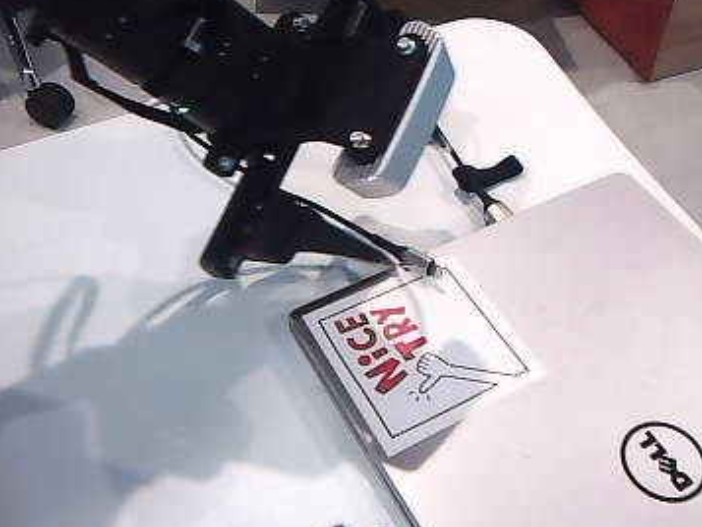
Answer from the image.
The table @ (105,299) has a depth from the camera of 19in.
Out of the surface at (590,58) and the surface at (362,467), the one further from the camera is the surface at (590,58).
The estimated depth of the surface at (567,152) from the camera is 23in.
